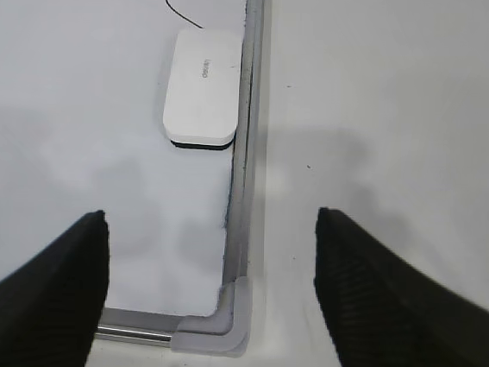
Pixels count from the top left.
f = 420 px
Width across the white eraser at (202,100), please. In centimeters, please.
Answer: 6.0
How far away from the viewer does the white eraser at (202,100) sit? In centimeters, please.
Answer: 35.6
